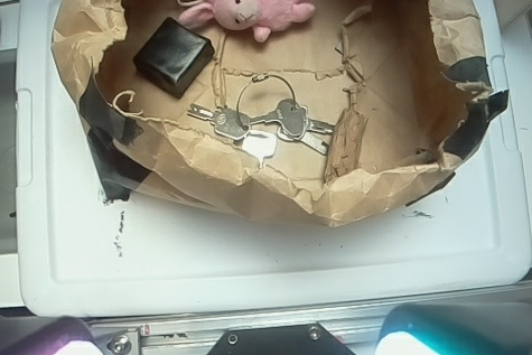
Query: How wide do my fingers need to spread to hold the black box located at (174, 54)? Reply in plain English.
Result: I'd say 46 millimetres.
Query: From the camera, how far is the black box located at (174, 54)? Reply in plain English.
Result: It's about 276 millimetres away.
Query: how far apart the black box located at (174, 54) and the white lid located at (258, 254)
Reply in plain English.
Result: Just about 165 millimetres.
